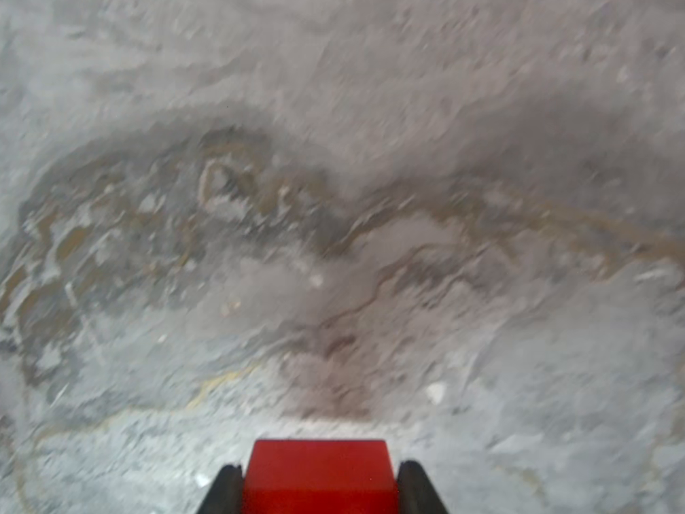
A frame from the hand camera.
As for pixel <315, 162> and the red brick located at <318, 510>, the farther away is pixel <315, 162>.
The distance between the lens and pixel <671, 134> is 12.5 centimetres.
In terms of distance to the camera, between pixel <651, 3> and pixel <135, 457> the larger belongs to pixel <135, 457>.
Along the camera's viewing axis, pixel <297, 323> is 13.7 centimetres out.
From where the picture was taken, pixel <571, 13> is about 12.1 centimetres away.
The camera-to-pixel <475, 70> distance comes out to 12.4 centimetres.
